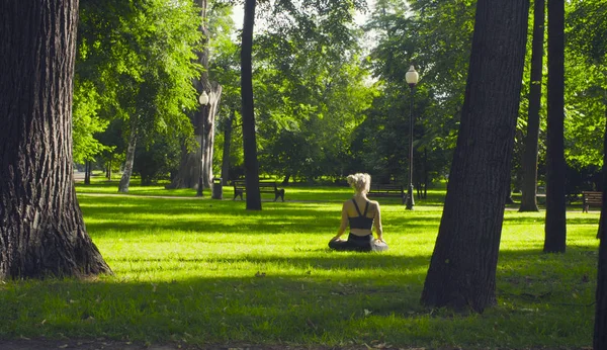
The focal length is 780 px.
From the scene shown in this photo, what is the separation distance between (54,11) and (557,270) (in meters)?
7.63

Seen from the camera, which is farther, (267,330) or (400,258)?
(400,258)

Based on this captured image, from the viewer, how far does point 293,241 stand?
607 inches

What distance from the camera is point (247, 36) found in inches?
1008

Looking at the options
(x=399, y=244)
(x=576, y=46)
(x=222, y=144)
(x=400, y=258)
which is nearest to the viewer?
(x=400, y=258)

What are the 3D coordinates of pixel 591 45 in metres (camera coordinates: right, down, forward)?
(6.69, -3.02, 18.17)

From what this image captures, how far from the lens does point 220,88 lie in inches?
1981

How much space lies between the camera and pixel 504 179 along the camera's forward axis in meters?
7.66

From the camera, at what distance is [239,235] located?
16734 millimetres

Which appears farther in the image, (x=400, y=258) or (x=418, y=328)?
(x=400, y=258)

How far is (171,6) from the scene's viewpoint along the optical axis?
27266mm

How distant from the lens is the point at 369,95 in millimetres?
73938

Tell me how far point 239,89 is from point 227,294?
161 feet

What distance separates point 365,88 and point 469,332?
6939 centimetres

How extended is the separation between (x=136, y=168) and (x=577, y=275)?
6189cm

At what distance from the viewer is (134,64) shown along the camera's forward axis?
80.0ft

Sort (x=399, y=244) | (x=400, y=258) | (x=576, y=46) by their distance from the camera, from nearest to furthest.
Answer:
(x=400, y=258) < (x=399, y=244) < (x=576, y=46)

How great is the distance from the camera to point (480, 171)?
7.60 m

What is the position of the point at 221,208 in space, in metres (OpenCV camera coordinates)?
(-2.90, 1.19, 27.53)

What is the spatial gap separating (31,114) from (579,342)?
6.21 metres

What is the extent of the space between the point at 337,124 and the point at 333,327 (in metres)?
66.5

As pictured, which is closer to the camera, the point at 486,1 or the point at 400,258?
the point at 486,1

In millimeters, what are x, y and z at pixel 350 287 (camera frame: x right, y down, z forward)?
(546, 1309, 9070)
